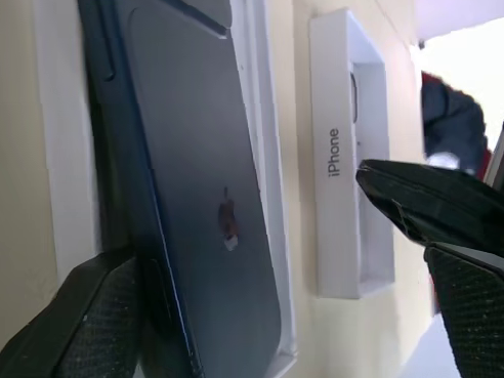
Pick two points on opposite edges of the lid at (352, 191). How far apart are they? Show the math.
Actual span ≈ 18.2 cm
Edges: (346, 9), (357, 298)
Span in the image = √((357 - 346)² + (298 - 9)²) = 289 px
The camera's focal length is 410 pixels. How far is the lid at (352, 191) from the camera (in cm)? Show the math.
Distance = focal length × actual span / span in the image = 410 × 18.2 / 289 = 25.8 cm
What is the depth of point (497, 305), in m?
0.07
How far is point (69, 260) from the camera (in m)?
0.09
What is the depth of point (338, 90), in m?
0.26
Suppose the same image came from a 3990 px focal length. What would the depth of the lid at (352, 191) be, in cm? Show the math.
Distance = focal length × actual span / span in the image = 3990 × 18.2 / 289 = 251.3 cm
